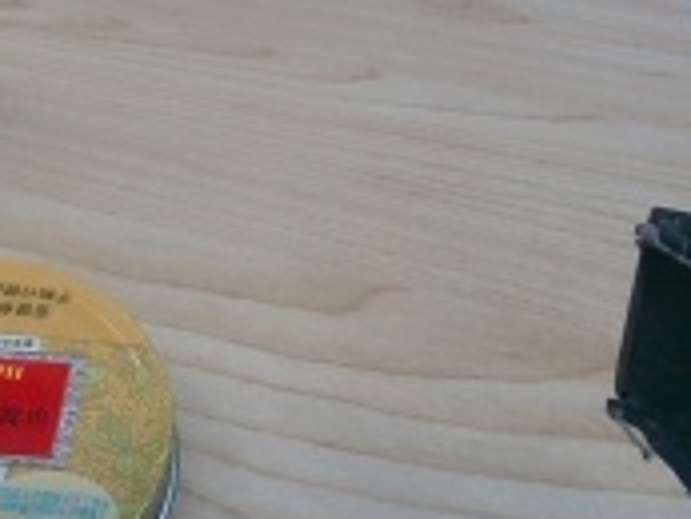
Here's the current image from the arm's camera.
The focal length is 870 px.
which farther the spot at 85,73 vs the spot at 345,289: The spot at 85,73
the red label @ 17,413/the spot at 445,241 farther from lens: The spot at 445,241
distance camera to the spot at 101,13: 273 mm
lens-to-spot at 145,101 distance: 238 mm
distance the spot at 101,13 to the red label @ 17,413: 184 mm
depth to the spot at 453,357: 183 mm
